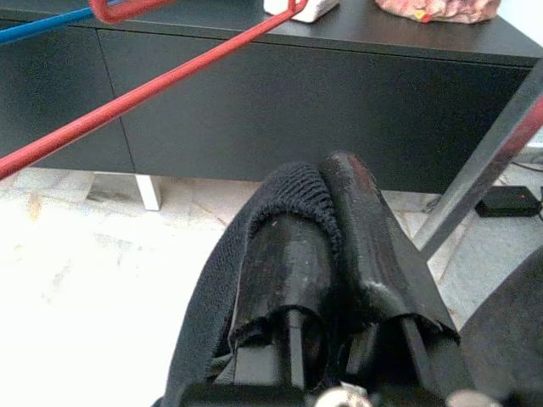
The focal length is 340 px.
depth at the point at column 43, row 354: 72.6 cm
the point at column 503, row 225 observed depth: 106.4 cm
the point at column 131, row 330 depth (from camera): 77.2 cm
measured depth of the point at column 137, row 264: 88.2 cm
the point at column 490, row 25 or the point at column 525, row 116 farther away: the point at column 490, row 25
